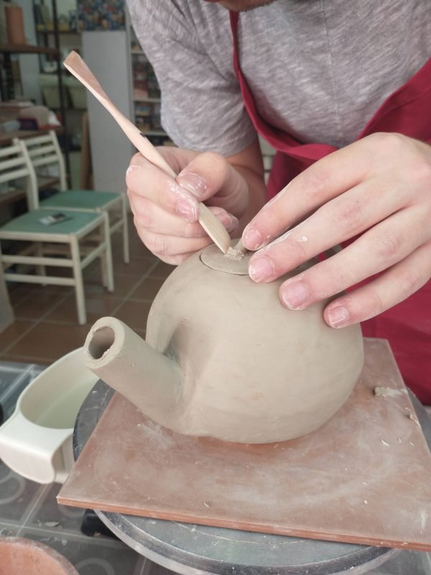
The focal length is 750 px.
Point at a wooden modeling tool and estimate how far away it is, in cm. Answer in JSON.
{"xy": [144, 145], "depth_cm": 54.6}
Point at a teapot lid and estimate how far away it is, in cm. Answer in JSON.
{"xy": [225, 261], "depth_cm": 56.4}
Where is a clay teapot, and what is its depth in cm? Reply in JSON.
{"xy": [228, 356], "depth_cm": 52.4}
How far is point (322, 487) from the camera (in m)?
0.528
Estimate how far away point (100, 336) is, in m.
0.488
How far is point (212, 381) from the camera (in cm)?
52.9
